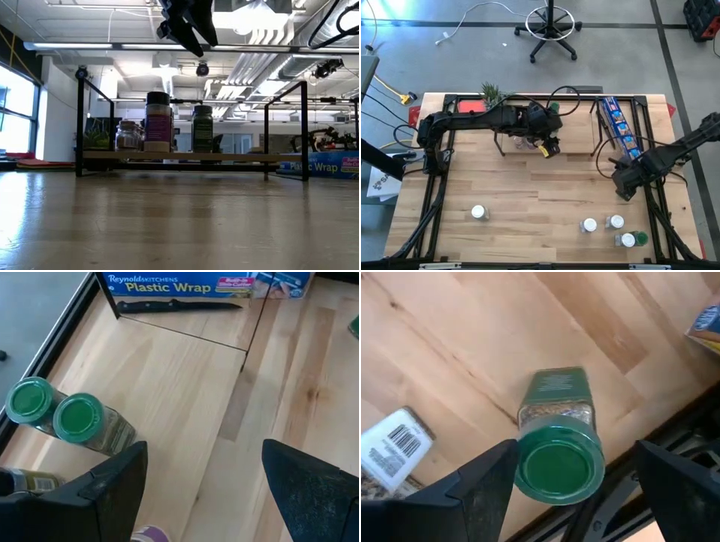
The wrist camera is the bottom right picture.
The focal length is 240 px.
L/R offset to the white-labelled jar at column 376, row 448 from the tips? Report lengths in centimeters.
left 13.1 cm
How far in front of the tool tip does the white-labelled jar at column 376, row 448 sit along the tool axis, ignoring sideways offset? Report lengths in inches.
roughly 1.9 in
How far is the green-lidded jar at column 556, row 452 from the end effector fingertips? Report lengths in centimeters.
roughly 1.0 cm
